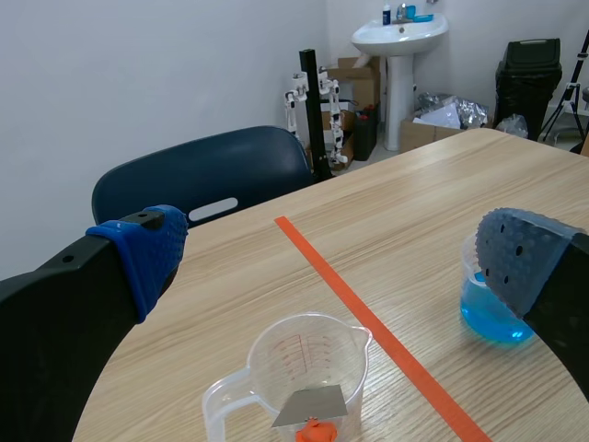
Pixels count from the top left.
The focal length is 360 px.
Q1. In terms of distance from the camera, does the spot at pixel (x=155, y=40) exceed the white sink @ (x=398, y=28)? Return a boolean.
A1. False

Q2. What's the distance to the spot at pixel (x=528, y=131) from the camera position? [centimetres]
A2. 226.6 centimetres

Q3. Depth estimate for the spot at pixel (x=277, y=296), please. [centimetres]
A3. 45.3 centimetres

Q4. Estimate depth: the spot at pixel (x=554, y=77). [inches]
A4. 81.1 inches

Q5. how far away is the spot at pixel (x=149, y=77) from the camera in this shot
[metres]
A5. 1.131 metres

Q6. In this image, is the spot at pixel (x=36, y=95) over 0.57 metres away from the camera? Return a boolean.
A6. True

